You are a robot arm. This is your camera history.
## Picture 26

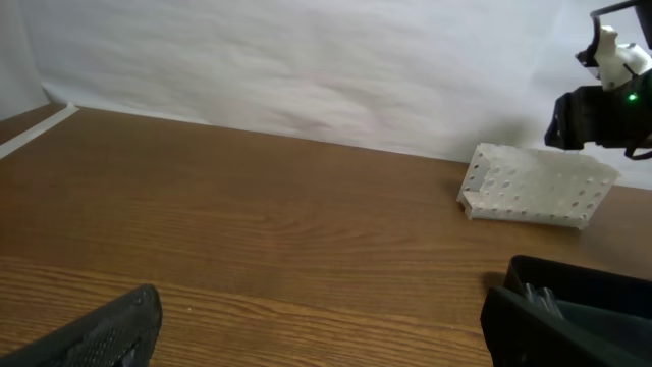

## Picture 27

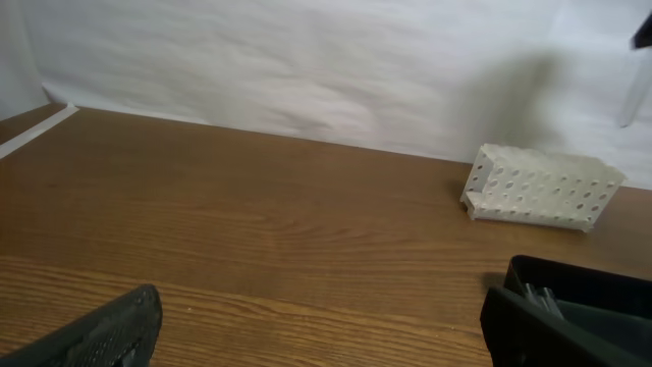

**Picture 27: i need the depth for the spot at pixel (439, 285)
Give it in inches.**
13.6 in

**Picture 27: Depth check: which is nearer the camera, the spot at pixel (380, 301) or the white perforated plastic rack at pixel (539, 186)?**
the spot at pixel (380, 301)

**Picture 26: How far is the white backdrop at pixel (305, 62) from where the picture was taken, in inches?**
21.8 in

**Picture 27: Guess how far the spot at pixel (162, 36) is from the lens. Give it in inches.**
21.7 in

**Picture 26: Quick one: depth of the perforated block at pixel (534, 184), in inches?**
17.2 in

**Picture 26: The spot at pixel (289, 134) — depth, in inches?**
24.6 in

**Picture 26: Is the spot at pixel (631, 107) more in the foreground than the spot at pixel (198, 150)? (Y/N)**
Y

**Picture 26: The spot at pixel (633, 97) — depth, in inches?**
12.8 in

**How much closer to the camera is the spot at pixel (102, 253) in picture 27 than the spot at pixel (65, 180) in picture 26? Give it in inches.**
3.7 in

